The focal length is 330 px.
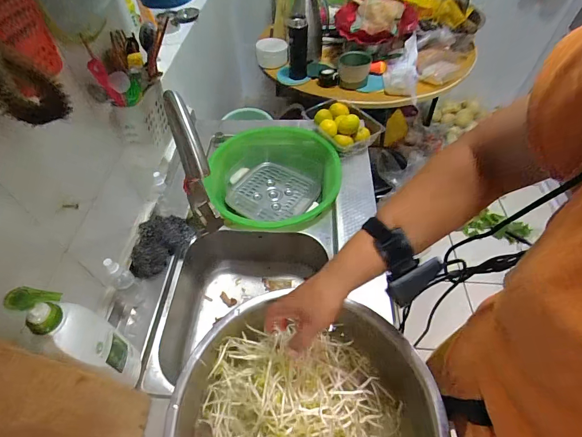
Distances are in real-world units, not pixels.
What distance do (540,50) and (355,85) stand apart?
3.488ft

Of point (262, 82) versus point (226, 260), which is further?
point (262, 82)

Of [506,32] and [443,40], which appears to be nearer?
[443,40]

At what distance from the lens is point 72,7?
1.618 feet

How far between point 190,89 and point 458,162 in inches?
55.33

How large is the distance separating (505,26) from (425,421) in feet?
4.931

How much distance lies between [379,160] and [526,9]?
835 millimetres

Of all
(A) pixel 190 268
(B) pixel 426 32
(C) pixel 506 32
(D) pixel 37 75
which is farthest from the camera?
(C) pixel 506 32

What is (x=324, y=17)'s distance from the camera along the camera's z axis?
39.02 inches

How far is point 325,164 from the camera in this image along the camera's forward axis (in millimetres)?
888

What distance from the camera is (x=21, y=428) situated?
0.324 meters

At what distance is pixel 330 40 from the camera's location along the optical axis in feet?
3.560

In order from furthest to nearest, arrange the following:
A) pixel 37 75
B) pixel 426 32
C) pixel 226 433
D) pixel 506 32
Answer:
pixel 506 32, pixel 426 32, pixel 226 433, pixel 37 75

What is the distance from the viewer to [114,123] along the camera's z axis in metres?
0.584

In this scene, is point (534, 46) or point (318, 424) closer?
point (318, 424)

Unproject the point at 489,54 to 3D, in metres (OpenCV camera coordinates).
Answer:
(0.827, -0.691, 1.419)

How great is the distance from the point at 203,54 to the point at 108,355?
49.52 inches

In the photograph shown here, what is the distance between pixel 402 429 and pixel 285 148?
69.4 centimetres

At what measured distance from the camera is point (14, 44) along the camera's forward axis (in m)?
0.361

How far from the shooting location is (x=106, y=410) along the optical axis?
1.427ft

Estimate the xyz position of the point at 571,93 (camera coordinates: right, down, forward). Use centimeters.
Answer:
(21.8, -9.9, 27.0)

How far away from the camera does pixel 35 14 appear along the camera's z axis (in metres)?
0.389

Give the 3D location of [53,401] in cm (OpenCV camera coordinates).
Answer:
(-27.6, 21.2, 36.3)
